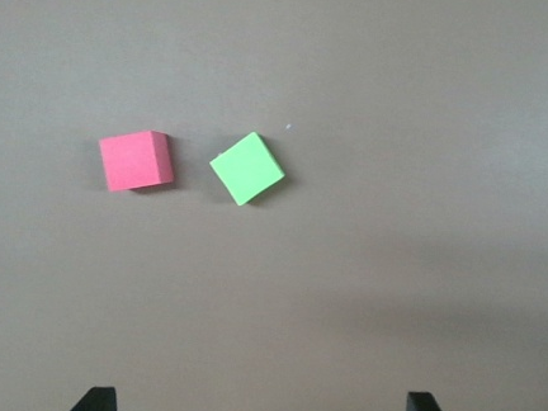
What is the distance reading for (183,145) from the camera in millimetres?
611

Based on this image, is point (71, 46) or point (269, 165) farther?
point (71, 46)

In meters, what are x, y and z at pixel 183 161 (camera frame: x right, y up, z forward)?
(-0.111, 0.053, 0.612)

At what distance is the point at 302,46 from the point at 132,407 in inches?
20.05

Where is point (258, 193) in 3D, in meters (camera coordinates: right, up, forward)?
(-0.018, 0.013, 0.577)

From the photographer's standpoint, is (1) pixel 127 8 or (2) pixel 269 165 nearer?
(2) pixel 269 165

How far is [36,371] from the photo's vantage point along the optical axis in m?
0.65

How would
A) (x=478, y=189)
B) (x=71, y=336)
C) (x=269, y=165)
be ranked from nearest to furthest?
(x=269, y=165)
(x=478, y=189)
(x=71, y=336)

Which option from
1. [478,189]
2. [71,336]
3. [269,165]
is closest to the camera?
[269,165]

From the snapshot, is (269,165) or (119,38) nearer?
(269,165)

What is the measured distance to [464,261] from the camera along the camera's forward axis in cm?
60.0

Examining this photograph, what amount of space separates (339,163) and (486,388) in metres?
0.35

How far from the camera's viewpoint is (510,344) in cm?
60.5

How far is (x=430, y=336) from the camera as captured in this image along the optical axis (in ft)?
2.00

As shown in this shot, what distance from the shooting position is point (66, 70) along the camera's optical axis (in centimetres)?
61.2

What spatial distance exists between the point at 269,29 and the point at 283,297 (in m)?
0.33

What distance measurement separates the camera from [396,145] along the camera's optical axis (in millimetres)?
595

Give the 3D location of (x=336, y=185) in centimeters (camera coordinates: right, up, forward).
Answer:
(7.7, 2.3, 60.3)

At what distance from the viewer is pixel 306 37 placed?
592mm

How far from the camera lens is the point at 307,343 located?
2.035ft

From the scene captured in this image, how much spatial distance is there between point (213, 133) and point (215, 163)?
0.192ft

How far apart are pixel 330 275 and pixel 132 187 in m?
0.26

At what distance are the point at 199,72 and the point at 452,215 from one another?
0.35m
